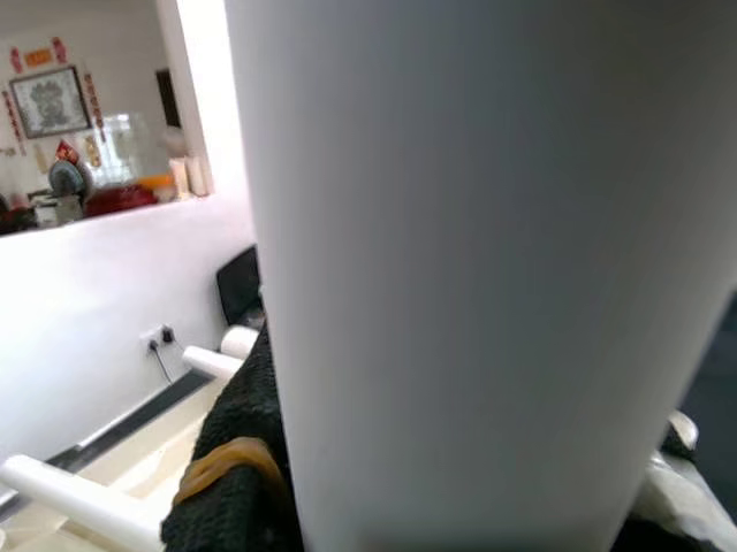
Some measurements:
1. does the surface at (240, 513) sit further than 0.04m away from the lens
a) Yes b) No
a) Yes
2. What's the as-the-crow-flies distance from the surface at (188, 393) to the surface at (684, 33)?
a) 0.91m b) 0.38m c) 0.59m
c) 0.59m
3. From the camera's point of view, is the surface at (538, 403) more than 0.1m away?
a) Yes b) No
b) No
4. Which is nearer to the camera, would you say: the surface at (684, 33) or the surface at (188, 393)?
a) the surface at (684, 33) b) the surface at (188, 393)
a) the surface at (684, 33)
5. Compute the norm of the vector from the surface at (538, 214) to the surface at (382, 78). Use meters. Round it.
0.02m
6. The surface at (240, 513) from the surface at (538, 403), distance?
a) 0.07m b) 0.04m
b) 0.04m
7. How far away from the viewer does the surface at (442, 116) sit?
a) 0.04m b) 0.06m
a) 0.04m
